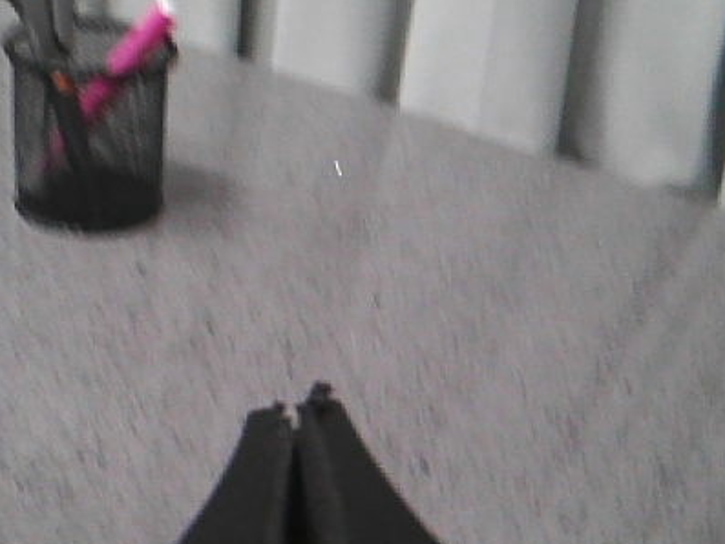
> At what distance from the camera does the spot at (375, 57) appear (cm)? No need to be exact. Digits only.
69
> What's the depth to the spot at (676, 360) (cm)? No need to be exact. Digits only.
44
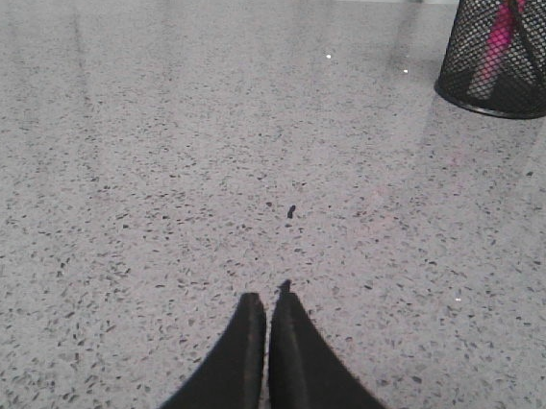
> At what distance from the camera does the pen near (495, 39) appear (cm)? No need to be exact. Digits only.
30
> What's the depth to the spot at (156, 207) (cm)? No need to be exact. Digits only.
22
